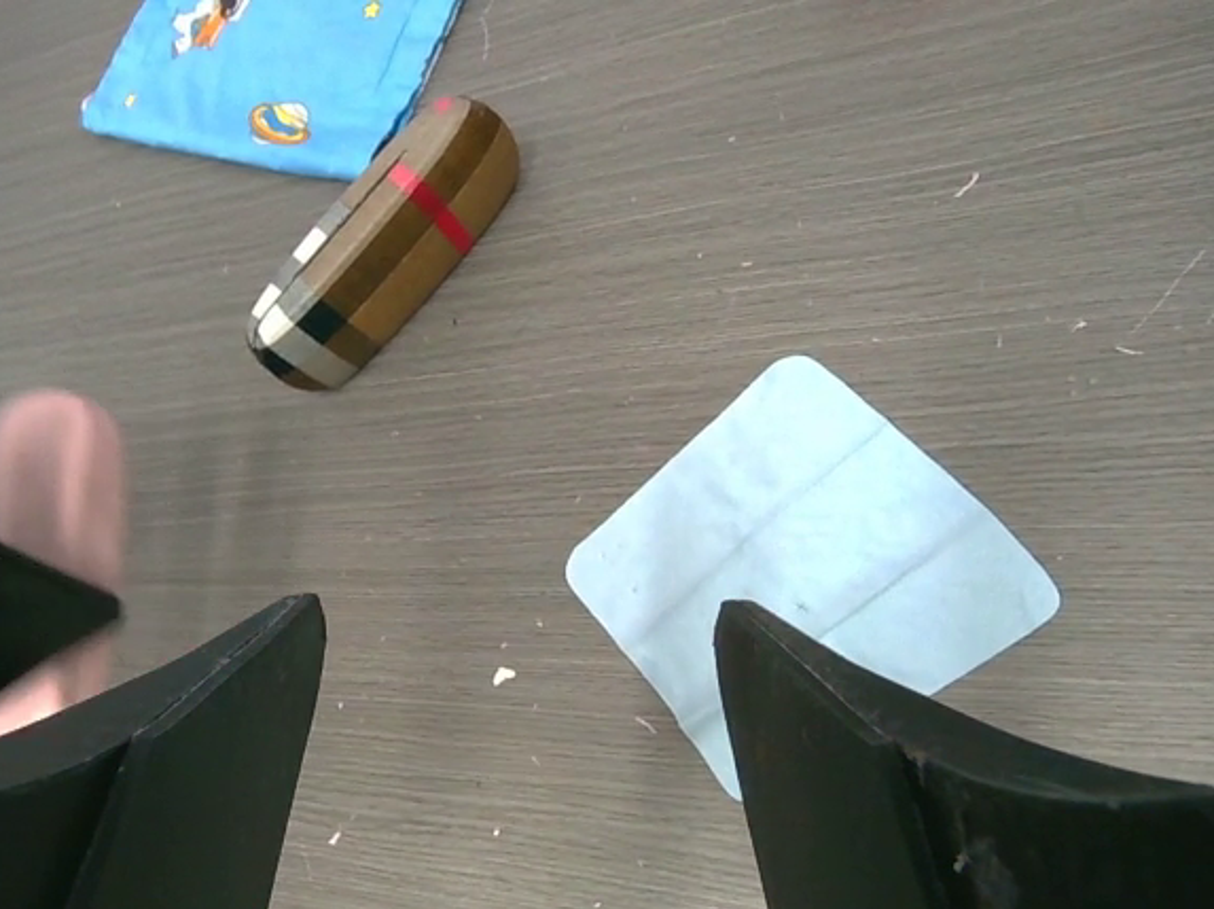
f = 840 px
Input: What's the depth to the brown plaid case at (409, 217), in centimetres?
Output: 37.0 centimetres
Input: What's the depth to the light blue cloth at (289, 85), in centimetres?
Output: 49.0 centimetres
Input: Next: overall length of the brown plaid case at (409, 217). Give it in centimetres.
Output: 15.5 centimetres
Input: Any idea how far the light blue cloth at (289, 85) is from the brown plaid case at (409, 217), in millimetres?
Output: 193 millimetres
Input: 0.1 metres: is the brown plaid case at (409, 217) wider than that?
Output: no
